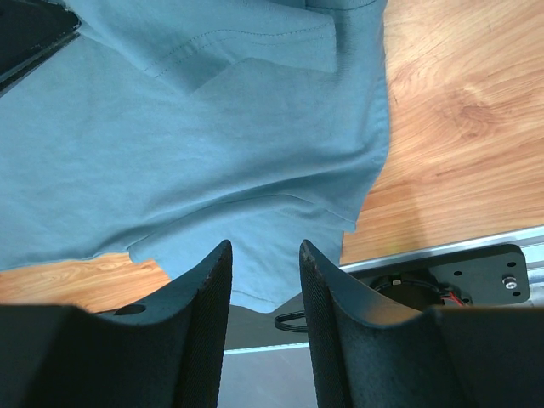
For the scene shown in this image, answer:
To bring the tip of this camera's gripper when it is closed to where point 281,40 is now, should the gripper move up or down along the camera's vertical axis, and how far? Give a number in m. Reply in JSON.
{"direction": "up", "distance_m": 0.109}

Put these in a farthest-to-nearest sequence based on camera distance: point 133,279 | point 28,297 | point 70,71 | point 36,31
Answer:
point 28,297
point 133,279
point 70,71
point 36,31

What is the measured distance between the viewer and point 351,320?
2.42 inches

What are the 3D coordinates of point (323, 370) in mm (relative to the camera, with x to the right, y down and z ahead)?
(15, 46, 90)

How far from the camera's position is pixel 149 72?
0.198 meters

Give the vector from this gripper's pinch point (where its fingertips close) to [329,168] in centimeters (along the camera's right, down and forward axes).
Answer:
(4.6, -4.5, 9.1)

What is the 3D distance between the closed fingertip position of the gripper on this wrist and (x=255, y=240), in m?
0.172

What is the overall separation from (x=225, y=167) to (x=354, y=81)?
0.121m

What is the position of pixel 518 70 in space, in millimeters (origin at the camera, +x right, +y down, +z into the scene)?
(147, -77, 191)

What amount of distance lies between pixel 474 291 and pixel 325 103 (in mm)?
230

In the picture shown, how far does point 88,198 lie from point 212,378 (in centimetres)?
28.4

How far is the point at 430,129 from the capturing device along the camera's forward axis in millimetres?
222

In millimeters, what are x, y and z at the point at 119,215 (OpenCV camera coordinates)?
(-151, 13, 332)

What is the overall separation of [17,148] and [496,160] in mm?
397

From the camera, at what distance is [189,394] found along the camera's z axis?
0.075m

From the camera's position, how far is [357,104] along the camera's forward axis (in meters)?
0.211

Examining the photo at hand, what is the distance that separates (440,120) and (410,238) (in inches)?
4.35

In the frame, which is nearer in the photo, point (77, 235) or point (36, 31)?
point (36, 31)

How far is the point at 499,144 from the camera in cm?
22.0

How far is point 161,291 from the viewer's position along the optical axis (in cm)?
8.7

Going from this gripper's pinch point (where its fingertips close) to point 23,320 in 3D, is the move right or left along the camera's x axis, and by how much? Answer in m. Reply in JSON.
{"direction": "left", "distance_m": 0.024}

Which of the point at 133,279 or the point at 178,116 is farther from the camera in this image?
the point at 133,279

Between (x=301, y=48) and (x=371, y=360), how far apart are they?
6.74 inches

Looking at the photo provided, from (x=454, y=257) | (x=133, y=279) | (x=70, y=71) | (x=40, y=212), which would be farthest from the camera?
(x=133, y=279)

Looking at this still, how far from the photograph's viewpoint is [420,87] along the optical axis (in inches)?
8.11

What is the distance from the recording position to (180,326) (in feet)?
0.204

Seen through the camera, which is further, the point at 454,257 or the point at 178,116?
the point at 454,257
